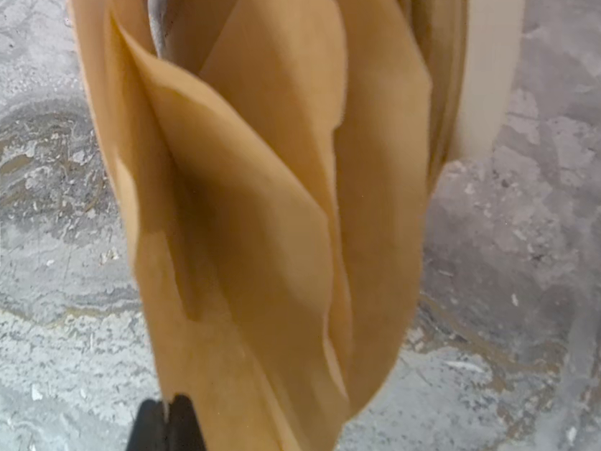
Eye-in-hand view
sensor-to-pixel column 583, row 428 distance: 179 mm
pixel column 9, row 208 camera distance: 163 mm
pixel column 497, row 281 depth value: 177 mm
